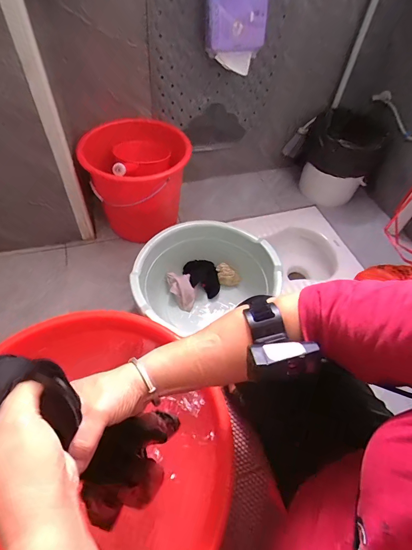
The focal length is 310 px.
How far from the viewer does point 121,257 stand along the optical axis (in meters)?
0.976

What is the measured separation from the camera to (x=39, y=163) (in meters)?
0.816

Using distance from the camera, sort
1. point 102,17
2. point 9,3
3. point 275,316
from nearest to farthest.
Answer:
point 275,316 < point 9,3 < point 102,17

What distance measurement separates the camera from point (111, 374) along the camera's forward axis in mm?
317

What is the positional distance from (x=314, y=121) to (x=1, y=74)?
102.4cm

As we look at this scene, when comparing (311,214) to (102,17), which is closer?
(102,17)

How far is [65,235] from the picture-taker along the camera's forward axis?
1.002 meters

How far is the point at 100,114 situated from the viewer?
3.466ft

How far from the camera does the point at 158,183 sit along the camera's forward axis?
840 mm

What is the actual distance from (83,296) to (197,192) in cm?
58.8

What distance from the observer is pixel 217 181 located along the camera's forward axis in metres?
1.236

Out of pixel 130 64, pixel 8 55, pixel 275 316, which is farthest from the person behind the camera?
pixel 130 64

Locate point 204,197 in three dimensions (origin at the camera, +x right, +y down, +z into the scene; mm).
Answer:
(-7, -300, 1203)

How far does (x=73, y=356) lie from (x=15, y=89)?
59.8 cm

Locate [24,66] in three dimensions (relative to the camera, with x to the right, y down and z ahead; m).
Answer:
(-0.378, -0.434, 0.647)

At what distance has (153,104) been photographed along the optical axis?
1002 millimetres

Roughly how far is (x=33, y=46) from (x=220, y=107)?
58.6 cm

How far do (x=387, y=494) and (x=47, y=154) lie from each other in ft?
3.023

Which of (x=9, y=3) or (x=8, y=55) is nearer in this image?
(x=9, y=3)

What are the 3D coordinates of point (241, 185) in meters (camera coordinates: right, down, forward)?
(0.139, -0.357, 1.232)

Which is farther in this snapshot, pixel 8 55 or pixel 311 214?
pixel 311 214

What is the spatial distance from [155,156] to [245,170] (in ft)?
1.692

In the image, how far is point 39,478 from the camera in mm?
194
